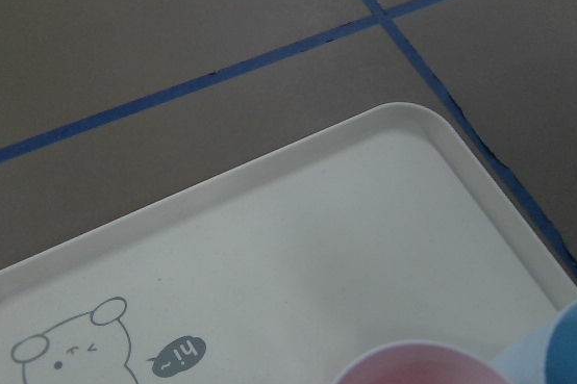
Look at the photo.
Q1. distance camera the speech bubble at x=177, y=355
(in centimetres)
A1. about 24.8 centimetres

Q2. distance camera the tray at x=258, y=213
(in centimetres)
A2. about 28.4 centimetres

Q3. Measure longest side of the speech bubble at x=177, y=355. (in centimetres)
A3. about 2.8 centimetres

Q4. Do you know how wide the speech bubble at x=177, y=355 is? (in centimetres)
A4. about 1.6 centimetres

